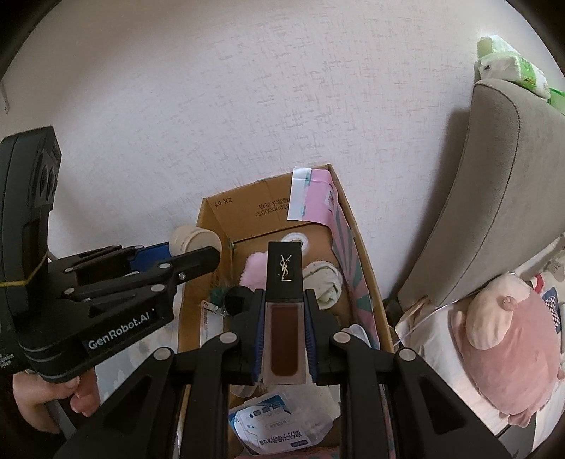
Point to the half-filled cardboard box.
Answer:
(363, 261)

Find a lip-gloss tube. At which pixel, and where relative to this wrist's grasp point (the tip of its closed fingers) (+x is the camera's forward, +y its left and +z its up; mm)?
(284, 317), offset (-24, 0, -4)

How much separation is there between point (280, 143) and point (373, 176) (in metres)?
0.134

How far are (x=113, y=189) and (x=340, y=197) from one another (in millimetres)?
317

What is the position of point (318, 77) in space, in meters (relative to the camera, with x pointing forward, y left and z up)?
(0.169, -0.036, 0.156)

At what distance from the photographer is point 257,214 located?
11.74 inches

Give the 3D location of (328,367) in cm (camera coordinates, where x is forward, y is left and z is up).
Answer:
(6.6, -1.7, -4.6)

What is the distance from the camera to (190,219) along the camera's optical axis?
321mm

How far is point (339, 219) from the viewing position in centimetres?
22.3

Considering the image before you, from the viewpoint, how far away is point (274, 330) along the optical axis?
10.1 centimetres

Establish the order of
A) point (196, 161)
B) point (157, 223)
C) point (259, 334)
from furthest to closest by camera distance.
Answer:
point (157, 223) → point (196, 161) → point (259, 334)

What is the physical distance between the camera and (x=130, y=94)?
0.157 metres

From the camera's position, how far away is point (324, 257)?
0.267m

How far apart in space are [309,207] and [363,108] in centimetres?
14.0

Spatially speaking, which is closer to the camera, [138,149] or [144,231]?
[138,149]

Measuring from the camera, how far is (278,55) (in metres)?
0.149

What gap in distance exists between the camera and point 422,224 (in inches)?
14.06

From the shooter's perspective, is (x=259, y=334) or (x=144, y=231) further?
(x=144, y=231)

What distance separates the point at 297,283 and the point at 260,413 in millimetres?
167
